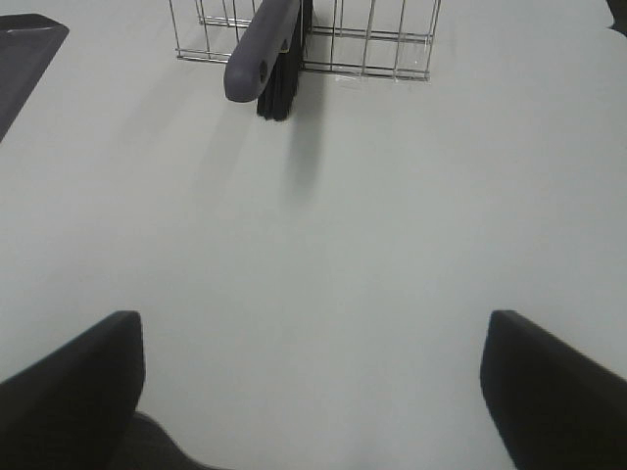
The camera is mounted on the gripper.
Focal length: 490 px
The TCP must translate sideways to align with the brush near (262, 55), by 3.4 cm to the left.
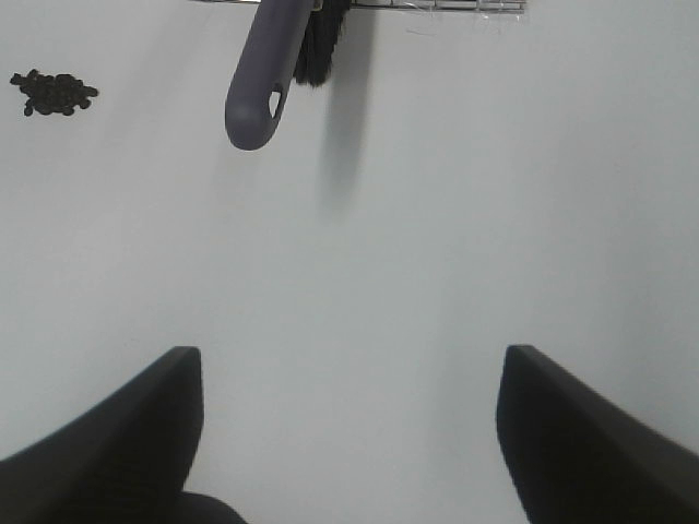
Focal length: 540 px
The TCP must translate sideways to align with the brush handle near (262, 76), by 4.4 cm to the left.
